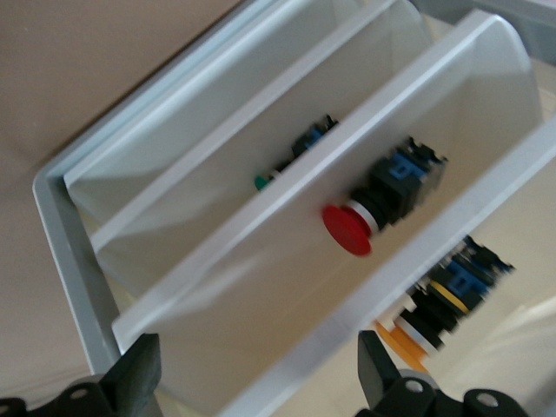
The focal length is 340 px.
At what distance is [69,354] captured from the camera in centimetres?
41.6

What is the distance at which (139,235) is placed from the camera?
216 mm

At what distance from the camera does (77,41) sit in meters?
0.208

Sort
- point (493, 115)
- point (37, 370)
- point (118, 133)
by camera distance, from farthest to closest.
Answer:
point (37, 370)
point (118, 133)
point (493, 115)

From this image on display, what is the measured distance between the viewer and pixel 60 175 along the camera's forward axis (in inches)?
9.50

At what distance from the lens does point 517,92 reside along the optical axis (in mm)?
185

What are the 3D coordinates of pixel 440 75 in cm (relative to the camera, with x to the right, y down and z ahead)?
(8.2, -7.0, 17.1)

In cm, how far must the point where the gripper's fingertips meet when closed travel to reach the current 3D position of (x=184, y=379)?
5.7

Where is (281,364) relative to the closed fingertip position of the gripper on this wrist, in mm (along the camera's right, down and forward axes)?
(10, 2, -22)

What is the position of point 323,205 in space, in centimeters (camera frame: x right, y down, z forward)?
(2.4, -0.4, 18.9)

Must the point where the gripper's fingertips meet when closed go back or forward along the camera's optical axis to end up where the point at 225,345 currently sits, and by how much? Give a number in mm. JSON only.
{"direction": "forward", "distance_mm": 55}

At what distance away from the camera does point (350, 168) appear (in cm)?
17.9

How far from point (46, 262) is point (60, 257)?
5.48 inches

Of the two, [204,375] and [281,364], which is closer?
[281,364]

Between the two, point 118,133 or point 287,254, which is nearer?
point 287,254

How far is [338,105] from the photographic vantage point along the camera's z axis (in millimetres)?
249

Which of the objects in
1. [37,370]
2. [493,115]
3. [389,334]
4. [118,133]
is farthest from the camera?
[37,370]

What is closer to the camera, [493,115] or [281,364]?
[281,364]

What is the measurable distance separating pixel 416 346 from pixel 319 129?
0.493 ft

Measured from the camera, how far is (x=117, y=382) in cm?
11.5

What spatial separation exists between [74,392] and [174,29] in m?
0.228

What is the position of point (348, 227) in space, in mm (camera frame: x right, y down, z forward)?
(38, 8, 191)

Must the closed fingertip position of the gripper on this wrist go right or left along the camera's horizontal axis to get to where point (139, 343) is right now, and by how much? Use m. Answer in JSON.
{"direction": "left", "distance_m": 0.048}

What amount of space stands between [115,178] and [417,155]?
0.702ft

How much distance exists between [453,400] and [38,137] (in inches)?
11.00

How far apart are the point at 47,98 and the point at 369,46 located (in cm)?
21.8

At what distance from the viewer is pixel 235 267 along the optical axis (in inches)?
6.82
